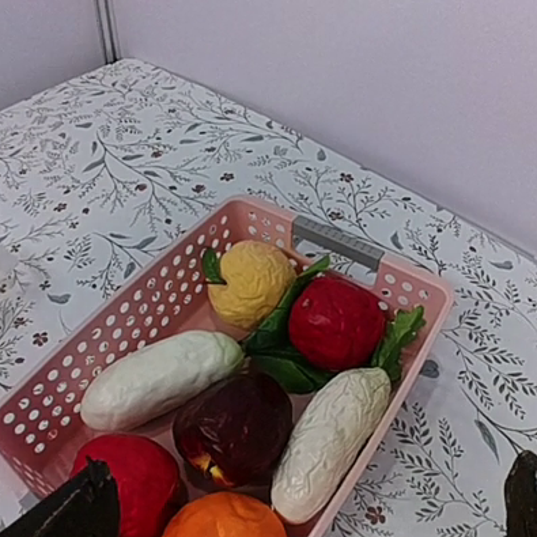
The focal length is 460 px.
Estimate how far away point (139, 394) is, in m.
0.29
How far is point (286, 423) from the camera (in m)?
0.29
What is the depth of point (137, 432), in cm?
31.4
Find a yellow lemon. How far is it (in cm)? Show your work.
Pixel: (258, 273)
Opposite edges: (223, 320), (272, 246)
Apparent size = sqrt((272 - 223)**2 + (320 - 246)**2) = 89 px
True size ~ 7.0 cm
Distance from the camera = focal length * true size / apparent size = 460 * 7.0 / 89 = 36.2 cm
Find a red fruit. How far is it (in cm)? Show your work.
Pixel: (337, 320)
Opposite edges: (295, 303), (375, 347)
Apparent size = sqrt((375 - 295)**2 + (347 - 303)**2) = 91 px
True size ~ 6.8 cm
Distance from the camera = focal length * true size / apparent size = 460 * 6.8 / 91 = 34.4 cm
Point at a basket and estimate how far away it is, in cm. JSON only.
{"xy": [33, 437], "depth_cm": 27.2}
